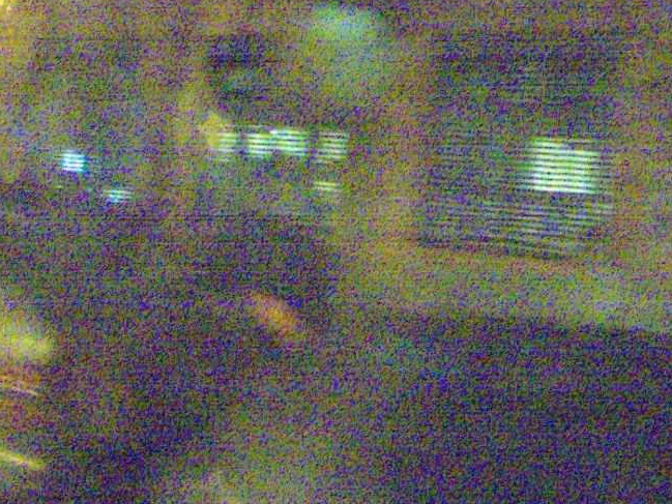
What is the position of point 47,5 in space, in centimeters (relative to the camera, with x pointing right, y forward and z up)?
(-461, 1642, 378)

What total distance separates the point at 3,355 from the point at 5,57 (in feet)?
47.9

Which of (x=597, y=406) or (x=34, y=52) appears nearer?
(x=597, y=406)

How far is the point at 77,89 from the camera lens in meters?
16.1

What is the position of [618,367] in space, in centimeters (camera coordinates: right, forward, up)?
(58, 208, -23)

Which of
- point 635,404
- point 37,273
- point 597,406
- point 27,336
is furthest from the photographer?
point 37,273

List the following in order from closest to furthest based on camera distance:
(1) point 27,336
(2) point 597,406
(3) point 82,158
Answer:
1. (2) point 597,406
2. (1) point 27,336
3. (3) point 82,158

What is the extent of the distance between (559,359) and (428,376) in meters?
0.34

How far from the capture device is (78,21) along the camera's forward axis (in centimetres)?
1606

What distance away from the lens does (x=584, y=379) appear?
2.14 metres

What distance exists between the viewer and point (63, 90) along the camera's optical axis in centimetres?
1634

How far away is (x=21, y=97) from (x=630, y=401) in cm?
1578

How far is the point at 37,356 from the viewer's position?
3.42 metres

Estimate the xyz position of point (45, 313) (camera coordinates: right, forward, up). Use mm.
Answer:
(-983, 3458, -201)

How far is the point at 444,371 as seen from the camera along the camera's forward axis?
2.12 meters

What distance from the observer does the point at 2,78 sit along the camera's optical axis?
1693cm

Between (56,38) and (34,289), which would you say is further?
(56,38)

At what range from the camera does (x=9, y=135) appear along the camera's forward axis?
658 inches

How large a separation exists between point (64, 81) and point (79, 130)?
2.78ft

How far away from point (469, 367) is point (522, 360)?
11cm

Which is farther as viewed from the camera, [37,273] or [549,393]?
[37,273]

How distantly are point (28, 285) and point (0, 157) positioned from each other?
14073 millimetres

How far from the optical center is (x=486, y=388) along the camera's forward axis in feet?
6.58
